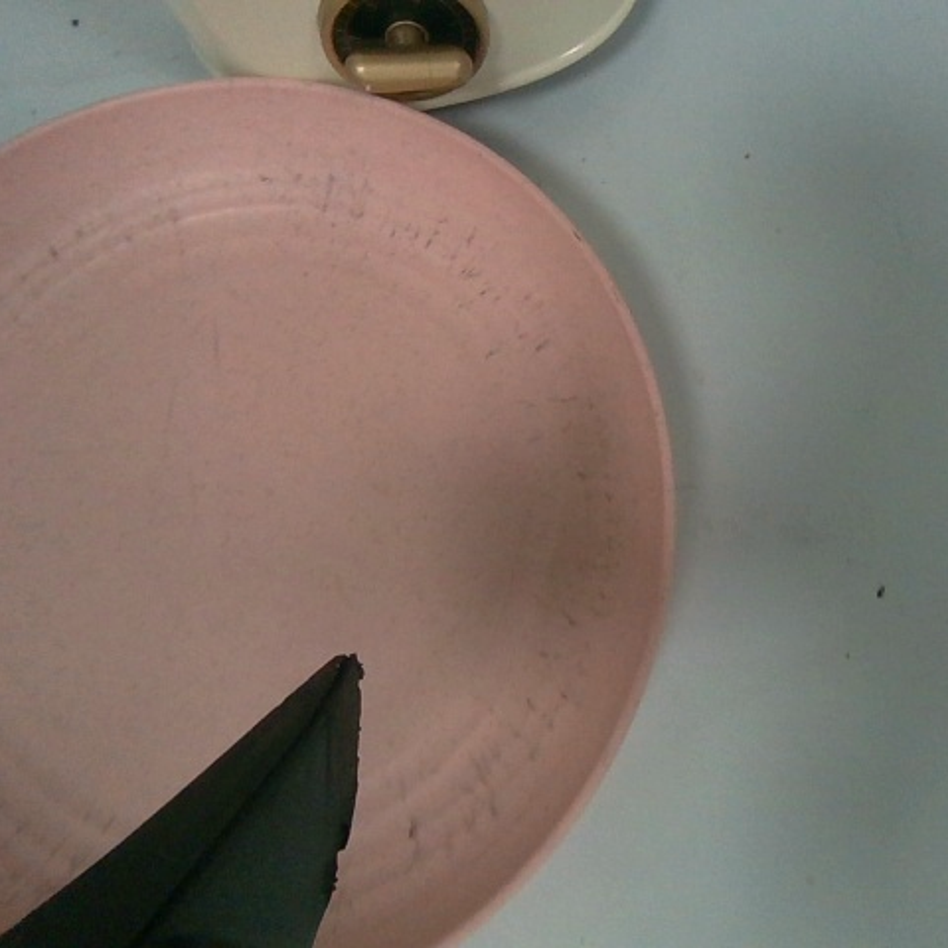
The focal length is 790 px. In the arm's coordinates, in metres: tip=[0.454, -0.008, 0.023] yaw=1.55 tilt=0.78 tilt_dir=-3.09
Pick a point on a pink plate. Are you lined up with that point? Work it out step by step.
Pink plate: pixel (305, 395)
Spot straight below the gripper: (643, 671)
Gap right in the picture ≈ -0.095 m
Gap up in the picture ≈ 0.073 m
Picture right, in the arm's axes = (cos(yaw), sin(yaw)) = (cos(1.55), sin(1.55)) = (0.021, 1.000)
Picture up, in the arm's axes = (-sin(yaw), cos(yaw)) = (-1.000, 0.021)
Move = gap right · picture right + gap up · picture up = -0.095 · (0.021, 1.000) + 0.073 · (-1.000, 0.021) = (-0.075, -0.093) m
Goal = tip + move = (0.454, -0.008) + (-0.075, -0.093) = (0.379, -0.101) m
Length of the move = √((-0.075)² + (-0.093)²) = 0.119 m
Lined up (within 0.02 m)? 0.119 ≥ 0.02, so no
